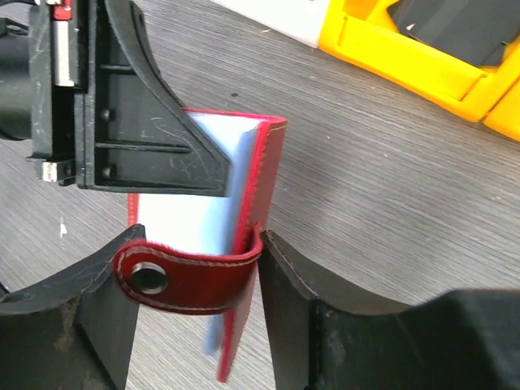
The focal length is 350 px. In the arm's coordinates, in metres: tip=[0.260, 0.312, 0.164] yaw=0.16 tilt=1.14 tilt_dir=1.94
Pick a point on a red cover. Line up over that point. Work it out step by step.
Red cover: at (214, 288)
Spot straight below the gripper: (280, 252)
Offset right in the picture ≈ 0.018 m, ignoring height (the point only appears left of the landing spot because of the viewpoint)
Offset up in the picture ≈ -0.020 m
Picture right, in the arm's axes = (cos(yaw), sin(yaw)) = (cos(0.16), sin(0.16)) = (0.987, 0.159)
Picture up, in the arm's axes = (-sin(yaw), cos(yaw)) = (-0.159, 0.987)
Move = offset right × picture right + offset up × picture up = 0.018 × (0.987, 0.159) + (-0.020) × (-0.159, 0.987) = (0.021, -0.017) m
New position = tip + move = (0.260, 0.312) + (0.021, -0.017) = (0.281, 0.295) m
Distance to move = √(0.021² + (-0.017)²) = 0.027 m
Lined up to begin with (within 0.02 m)? 0.027 ≥ 0.02, so no
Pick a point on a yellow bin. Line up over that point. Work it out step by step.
Yellow bin: at (360, 38)
Spot straight below the gripper: (280, 252)
Offset right in the picture ≈ 0.073 m
Offset up in the picture ≈ 0.142 m
Picture right, in the arm's axes = (cos(yaw), sin(yaw)) = (cos(0.16), sin(0.16)) = (0.987, 0.159)
Picture up, in the arm's axes = (-sin(yaw), cos(yaw)) = (-0.159, 0.987)
Move = offset right × picture right + offset up × picture up = 0.073 × (0.987, 0.159) + 0.142 × (-0.159, 0.987) = (0.049, 0.152) m
New position = tip + move = (0.260, 0.312) + (0.049, 0.152) = (0.309, 0.464) m
Distance to move = √(0.049² + 0.152²) = 0.160 m
Lined up to begin with (within 0.02 m)? 0.160 ≥ 0.02, so no
